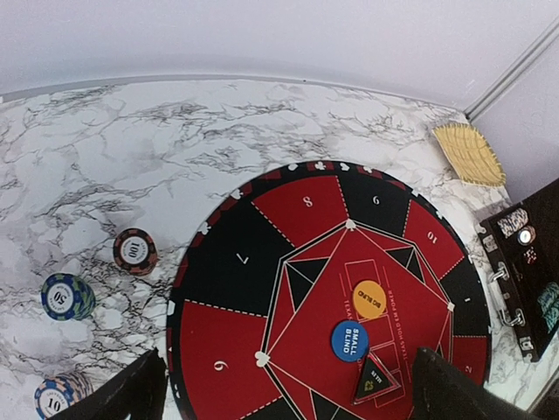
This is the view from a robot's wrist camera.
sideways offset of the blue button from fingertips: Right: 7.4 cm.
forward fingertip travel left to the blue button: 16.5 cm.
